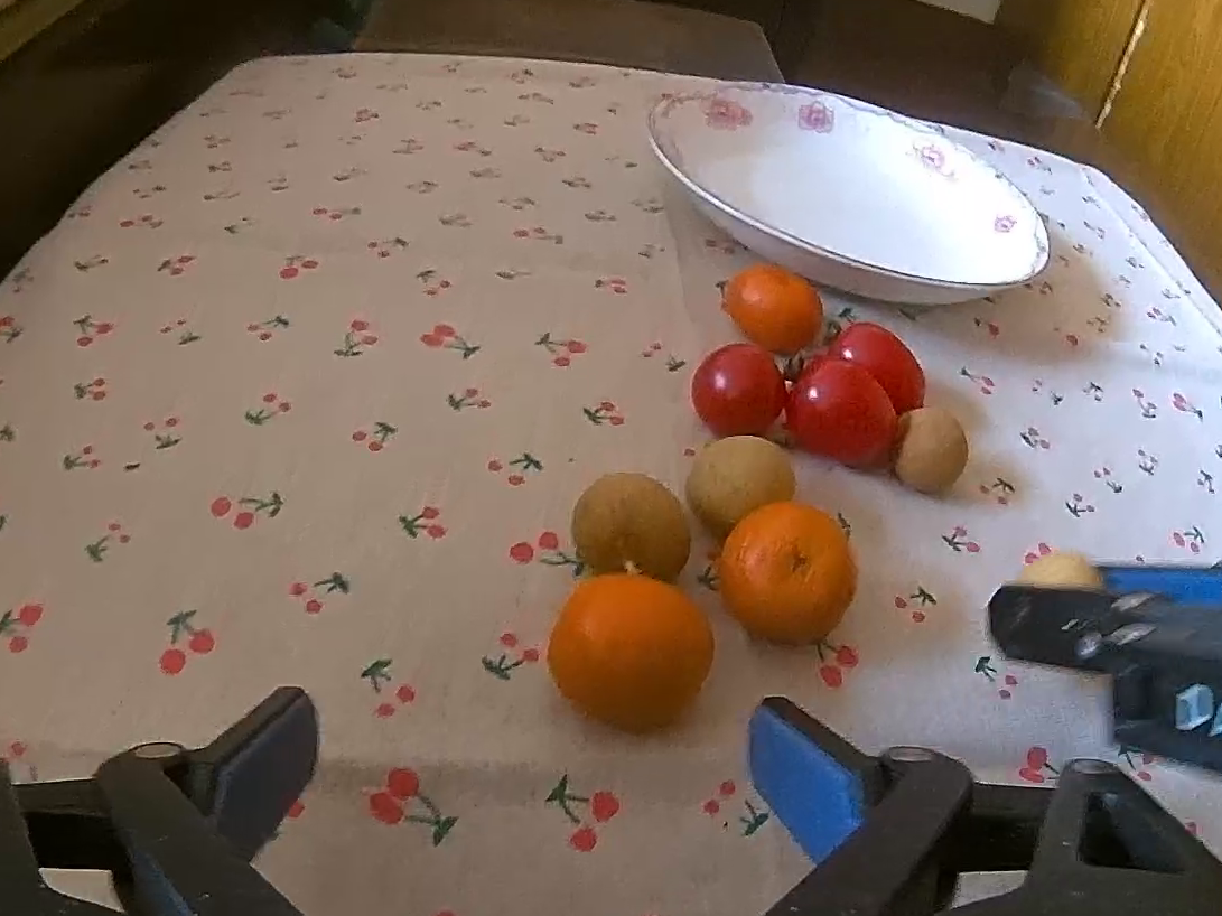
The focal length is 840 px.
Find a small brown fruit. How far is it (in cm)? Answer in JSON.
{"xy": [630, 520], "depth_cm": 19.8}
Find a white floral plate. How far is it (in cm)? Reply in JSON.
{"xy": [854, 196], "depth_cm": 35.8}
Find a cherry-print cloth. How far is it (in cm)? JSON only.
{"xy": [294, 409], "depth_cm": 24.0}
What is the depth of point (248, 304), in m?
0.269
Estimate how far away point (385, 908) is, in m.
0.155
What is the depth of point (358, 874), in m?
0.159
